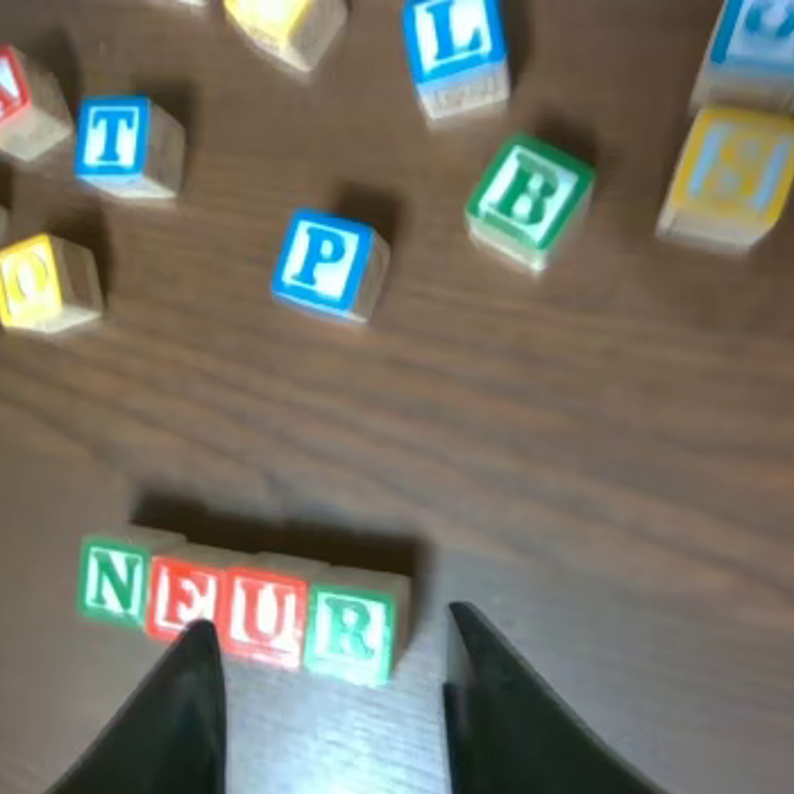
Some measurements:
Q1. How should I move, left or right, to get my gripper in line with the K-sided block at [477, 64]? Answer in JSON.
A1. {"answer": "right"}

Q2. Give the lateral move that would center the gripper on the yellow-faced cube at [41, 271]. Give it in inches. Answer in JSON. Use signs: + is left.
A2. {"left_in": 4.2}

Q3. Please report the distance between the lens and the yellow-faced cube at [41, 271]. Give it in inches. Answer in JSON.
A3. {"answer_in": 11.3}

Q4. wrist view, how much up or down to line the jaws with the K-sided block at [477, 64] in inches? Answer in JSON. Count down as positive.
A4. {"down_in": -2.9}

Q5. tcp to the K-sided block at [477, 64] along the approach axis, how far
Give it in inches. Answer in JSON.
A5. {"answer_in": 7.4}

